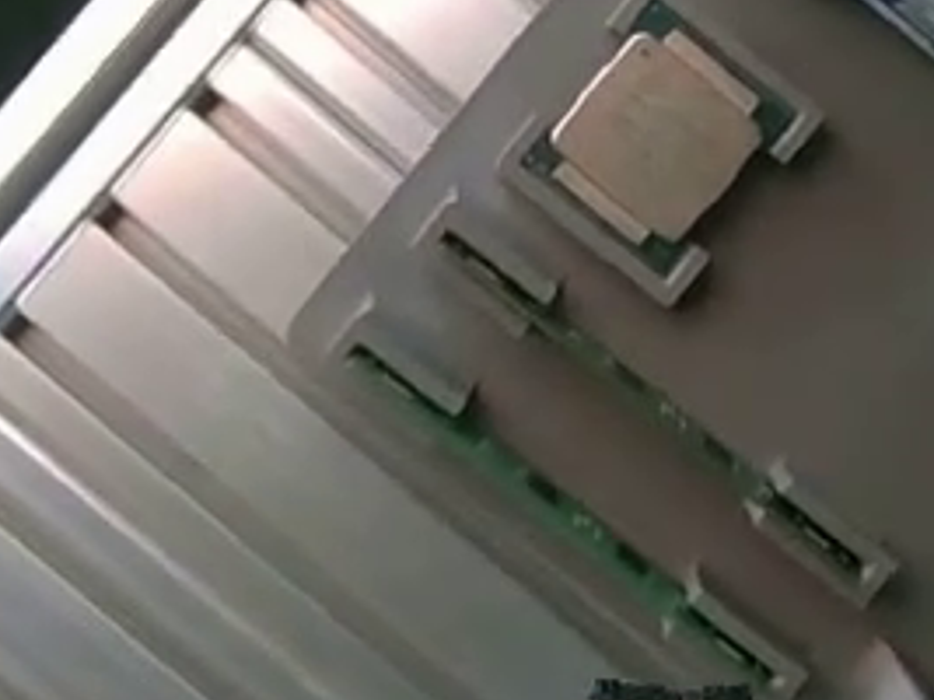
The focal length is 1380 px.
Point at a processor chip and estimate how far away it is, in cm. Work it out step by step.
Position in the image: (655, 134)
Endpoints: (595, 211), (719, 64)
Apparent size = sqrt((719 - 595)^2 + (211 - 64)^2) = 192 px
True size: about 4.9 cm
Distance = focal length * true size / apparent size = 1380 * 4.9 / 192 = 35.2 cm
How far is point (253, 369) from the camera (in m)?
0.372
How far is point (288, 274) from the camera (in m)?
0.371
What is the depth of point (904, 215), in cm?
36.6
